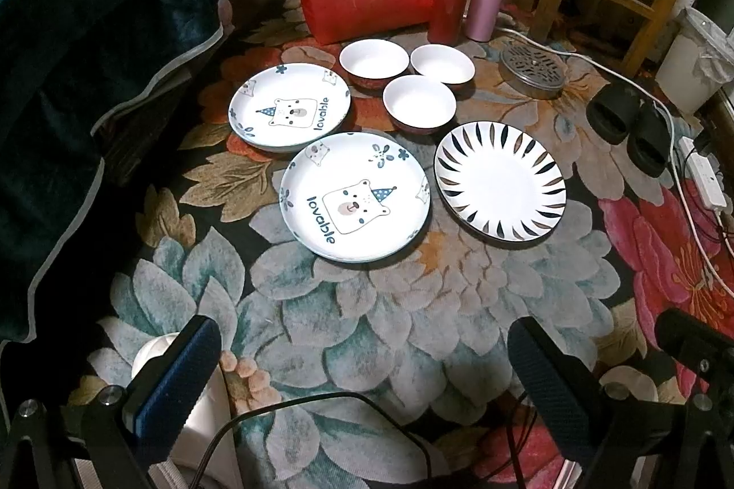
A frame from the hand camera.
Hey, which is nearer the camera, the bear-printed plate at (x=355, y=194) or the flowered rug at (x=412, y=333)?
The flowered rug
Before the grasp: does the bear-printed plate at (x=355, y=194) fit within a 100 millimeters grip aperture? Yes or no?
No
